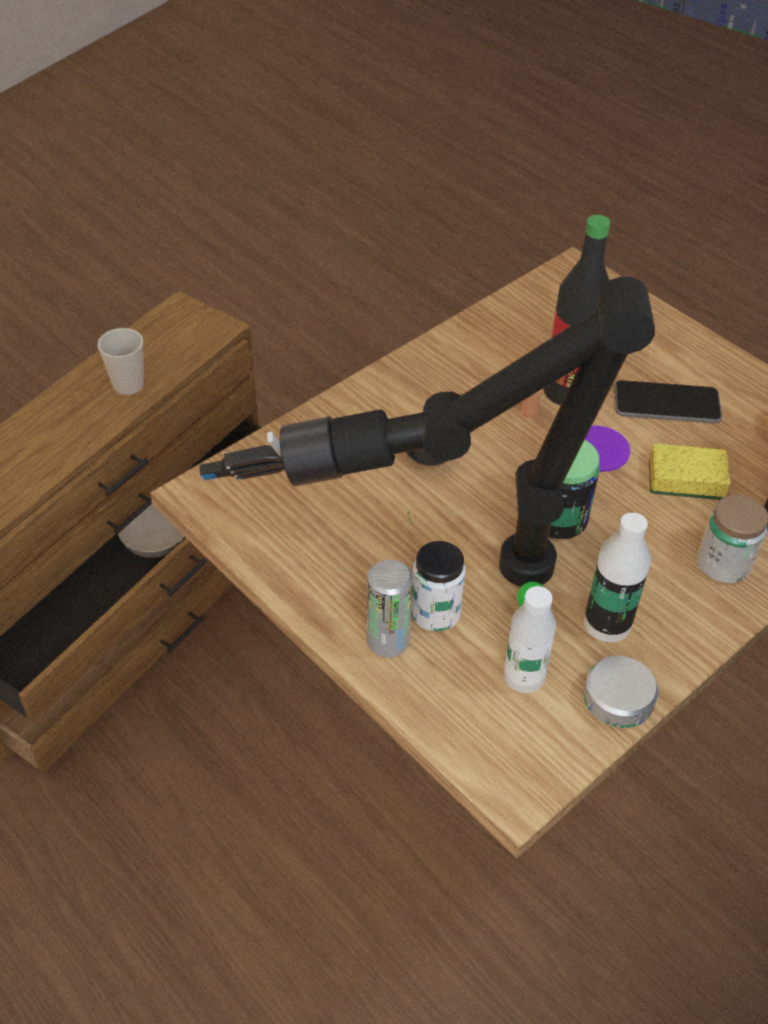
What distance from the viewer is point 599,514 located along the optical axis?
63.99 inches

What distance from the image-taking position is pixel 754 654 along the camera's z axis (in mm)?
2596

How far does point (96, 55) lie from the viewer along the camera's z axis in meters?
4.319

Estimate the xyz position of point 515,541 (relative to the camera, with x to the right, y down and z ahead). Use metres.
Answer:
(0.168, 0.038, 1.513)

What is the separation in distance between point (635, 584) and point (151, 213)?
8.794ft

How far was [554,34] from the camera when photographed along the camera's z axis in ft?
14.721

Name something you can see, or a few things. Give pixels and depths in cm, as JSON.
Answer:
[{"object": "bottle", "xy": [530, 642], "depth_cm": 135.3}, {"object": "jar", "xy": [437, 586], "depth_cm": 141.7}]

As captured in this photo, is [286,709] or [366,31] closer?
[286,709]

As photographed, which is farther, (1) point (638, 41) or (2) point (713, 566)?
(1) point (638, 41)

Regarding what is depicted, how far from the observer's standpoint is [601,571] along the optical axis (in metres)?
1.406

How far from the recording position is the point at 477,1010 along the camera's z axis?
2.078 m

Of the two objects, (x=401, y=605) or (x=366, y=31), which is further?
(x=366, y=31)

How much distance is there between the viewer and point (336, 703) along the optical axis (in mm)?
2493

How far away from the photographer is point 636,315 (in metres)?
1.206

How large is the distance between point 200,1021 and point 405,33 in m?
3.638

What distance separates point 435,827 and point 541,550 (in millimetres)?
987

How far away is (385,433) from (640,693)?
42.7 centimetres

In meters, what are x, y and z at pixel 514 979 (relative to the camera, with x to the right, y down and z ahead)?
(0.233, 0.835, 2.115)
